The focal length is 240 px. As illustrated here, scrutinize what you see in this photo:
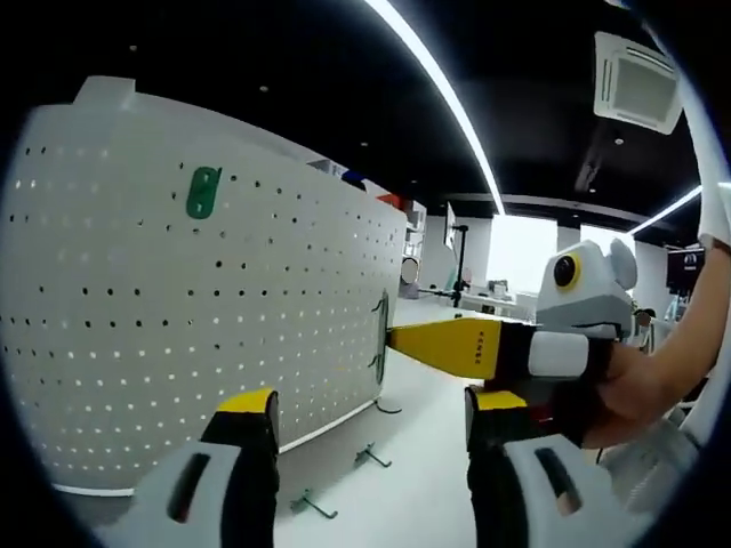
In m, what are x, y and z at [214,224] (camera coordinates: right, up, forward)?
(-0.132, 0.046, 0.171)

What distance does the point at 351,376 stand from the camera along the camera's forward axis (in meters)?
0.37

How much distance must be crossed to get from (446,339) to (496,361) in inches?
0.96

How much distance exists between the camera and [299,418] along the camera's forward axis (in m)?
0.28

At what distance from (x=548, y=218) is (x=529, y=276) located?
1.48m

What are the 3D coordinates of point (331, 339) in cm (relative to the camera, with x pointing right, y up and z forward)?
(-5.1, -8.2, 31.7)

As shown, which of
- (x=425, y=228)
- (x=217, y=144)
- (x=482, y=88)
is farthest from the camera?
(x=425, y=228)

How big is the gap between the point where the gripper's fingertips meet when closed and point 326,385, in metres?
0.23

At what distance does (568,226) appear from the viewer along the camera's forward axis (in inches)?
159.17

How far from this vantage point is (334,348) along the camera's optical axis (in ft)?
1.06

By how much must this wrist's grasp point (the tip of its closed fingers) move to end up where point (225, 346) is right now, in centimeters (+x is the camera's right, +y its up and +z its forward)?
(-13.4, -1.4, 7.0)

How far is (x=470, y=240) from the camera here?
16.953 ft

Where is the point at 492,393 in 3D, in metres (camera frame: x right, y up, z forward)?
(0.058, -0.054, 0.094)

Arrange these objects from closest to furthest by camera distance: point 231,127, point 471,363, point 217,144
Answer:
point 471,363 → point 217,144 → point 231,127

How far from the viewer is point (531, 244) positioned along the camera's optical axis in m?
4.47

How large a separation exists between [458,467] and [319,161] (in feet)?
10.58

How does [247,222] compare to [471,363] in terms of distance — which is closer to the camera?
[471,363]

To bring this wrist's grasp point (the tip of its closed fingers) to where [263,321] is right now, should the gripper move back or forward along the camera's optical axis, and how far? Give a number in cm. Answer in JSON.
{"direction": "forward", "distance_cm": 10.3}

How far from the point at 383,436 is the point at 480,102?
9.794ft

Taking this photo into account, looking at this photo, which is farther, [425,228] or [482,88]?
[425,228]

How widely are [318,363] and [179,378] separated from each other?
0.596ft

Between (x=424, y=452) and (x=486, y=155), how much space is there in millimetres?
3300

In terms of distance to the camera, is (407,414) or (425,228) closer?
(407,414)

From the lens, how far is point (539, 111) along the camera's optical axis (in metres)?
1.72

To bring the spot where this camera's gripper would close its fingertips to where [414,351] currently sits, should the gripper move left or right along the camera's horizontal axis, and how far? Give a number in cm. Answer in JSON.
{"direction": "right", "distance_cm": 2.2}

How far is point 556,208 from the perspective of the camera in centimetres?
391.8

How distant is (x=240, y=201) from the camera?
18.7 centimetres
